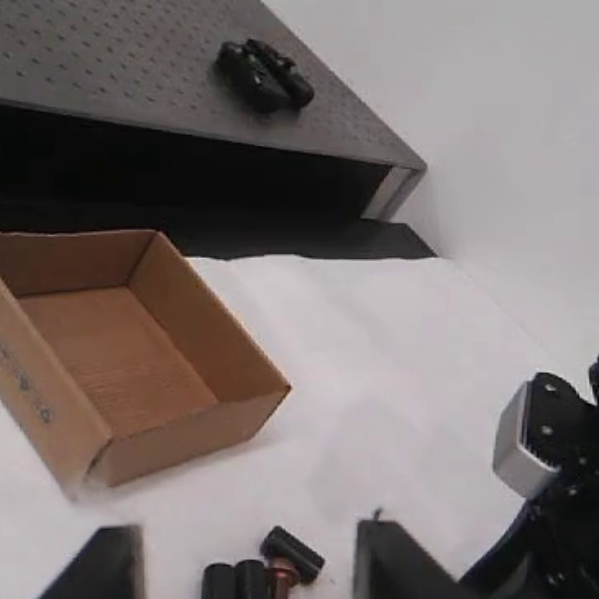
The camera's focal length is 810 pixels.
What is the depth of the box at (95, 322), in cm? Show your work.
Physical span ≈ 15.9 cm
Edge pixels: (34, 235), (191, 457)
Span in the image = √((191 − 34)² + (457 − 235)²) = 272 px
Distance from the camera = focal length × physical span / span in the image = 810 × 15.9 / 272 = 47.3 cm
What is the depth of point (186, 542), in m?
0.43
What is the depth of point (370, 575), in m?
0.10
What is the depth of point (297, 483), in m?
0.51
